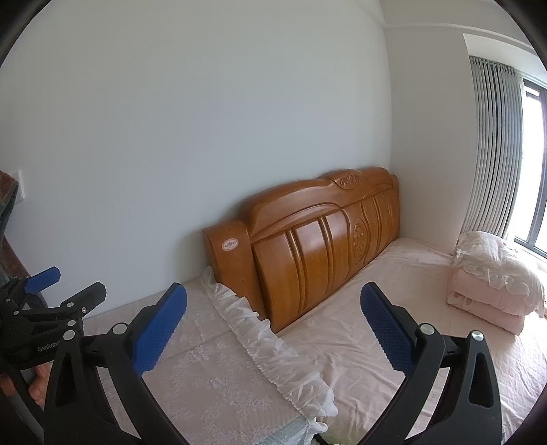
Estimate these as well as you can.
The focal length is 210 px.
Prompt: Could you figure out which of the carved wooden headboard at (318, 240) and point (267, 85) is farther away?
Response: The carved wooden headboard at (318, 240) is further away.

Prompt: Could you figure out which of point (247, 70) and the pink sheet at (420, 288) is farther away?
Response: The pink sheet at (420, 288) is further away.

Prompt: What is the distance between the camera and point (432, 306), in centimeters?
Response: Point (432, 306) sits about 83 centimeters away.

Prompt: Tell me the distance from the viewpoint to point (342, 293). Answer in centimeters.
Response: The depth is 104 centimeters.

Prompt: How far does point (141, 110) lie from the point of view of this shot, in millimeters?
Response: Roughly 461 millimeters from the viewpoint.

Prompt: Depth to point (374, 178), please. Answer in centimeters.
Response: It's 120 centimeters away.

